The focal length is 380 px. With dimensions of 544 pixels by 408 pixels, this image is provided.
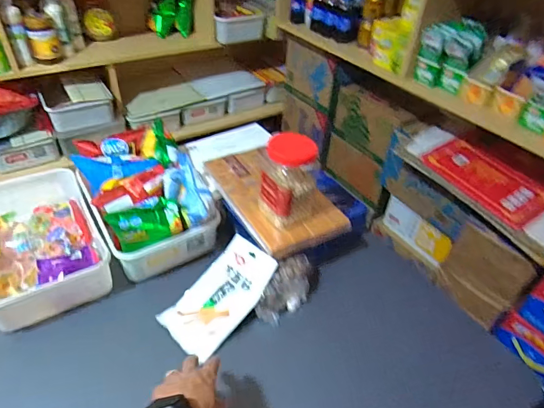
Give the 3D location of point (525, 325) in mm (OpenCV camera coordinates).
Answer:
(712, 343, 1076)

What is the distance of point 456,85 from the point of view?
1062mm

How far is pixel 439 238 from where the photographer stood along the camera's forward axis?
1366mm

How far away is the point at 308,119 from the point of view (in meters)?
1.667

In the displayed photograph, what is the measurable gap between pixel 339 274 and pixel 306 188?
0.964ft

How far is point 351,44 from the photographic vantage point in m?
1.388

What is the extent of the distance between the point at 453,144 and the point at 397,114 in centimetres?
24.1

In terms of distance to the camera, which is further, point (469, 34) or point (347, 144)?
point (347, 144)

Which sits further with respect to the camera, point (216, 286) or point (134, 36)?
point (134, 36)

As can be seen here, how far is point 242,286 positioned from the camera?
29.39 inches

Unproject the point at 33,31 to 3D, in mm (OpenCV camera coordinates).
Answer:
(-775, -560, 1243)

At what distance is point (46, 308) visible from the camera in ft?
2.289

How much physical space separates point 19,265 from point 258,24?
126.9 centimetres

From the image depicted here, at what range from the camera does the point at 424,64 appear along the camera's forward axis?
1.106m

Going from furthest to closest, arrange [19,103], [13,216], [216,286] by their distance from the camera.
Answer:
[19,103] > [13,216] > [216,286]

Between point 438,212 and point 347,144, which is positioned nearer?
point 438,212

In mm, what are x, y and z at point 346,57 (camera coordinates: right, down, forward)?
(275, -541, 1409)

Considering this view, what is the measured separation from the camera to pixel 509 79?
1035mm

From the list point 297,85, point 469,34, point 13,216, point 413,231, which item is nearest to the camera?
point 13,216

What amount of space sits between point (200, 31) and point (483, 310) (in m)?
1.441

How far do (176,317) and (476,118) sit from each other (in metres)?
0.948

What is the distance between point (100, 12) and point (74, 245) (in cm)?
106.2

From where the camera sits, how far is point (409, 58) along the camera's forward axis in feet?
3.651
